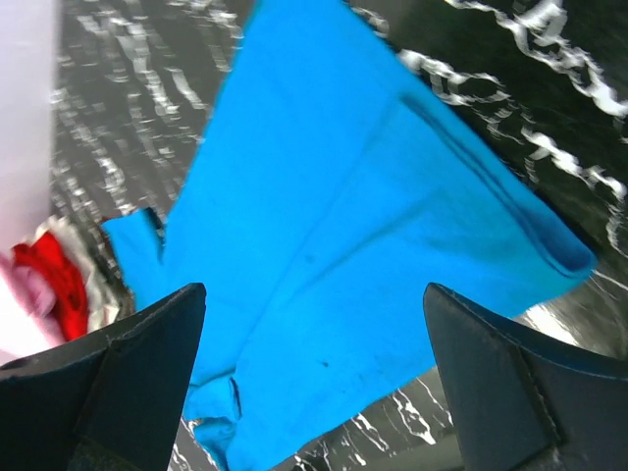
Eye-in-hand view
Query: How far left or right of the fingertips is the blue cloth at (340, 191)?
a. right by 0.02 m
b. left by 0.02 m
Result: a. right by 0.02 m
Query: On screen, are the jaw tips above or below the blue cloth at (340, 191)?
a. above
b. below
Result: b. below
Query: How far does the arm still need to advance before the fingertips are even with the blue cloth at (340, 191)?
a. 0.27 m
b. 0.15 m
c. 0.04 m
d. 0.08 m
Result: b. 0.15 m
